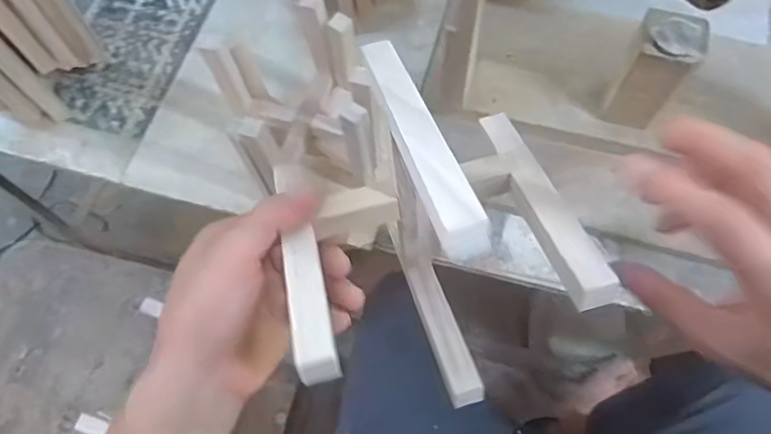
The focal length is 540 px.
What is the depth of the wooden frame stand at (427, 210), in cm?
31.1
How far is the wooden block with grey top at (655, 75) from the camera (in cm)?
55.4
